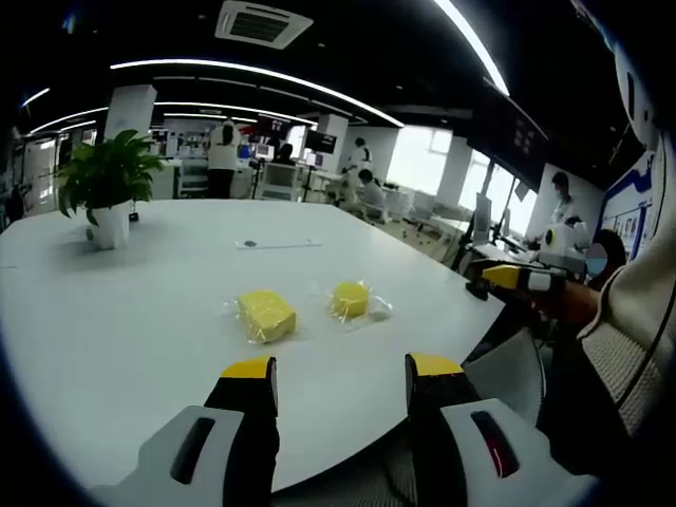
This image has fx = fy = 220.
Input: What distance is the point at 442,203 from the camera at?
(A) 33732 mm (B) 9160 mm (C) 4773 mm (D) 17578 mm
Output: (C)
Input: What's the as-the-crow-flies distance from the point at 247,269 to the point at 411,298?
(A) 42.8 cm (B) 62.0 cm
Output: (A)
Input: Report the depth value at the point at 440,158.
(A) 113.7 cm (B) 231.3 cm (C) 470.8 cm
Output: (C)
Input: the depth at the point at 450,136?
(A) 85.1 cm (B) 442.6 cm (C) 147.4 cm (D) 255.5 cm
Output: (B)
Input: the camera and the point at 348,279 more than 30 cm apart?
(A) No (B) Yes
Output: (B)
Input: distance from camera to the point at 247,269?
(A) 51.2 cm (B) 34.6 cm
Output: (A)
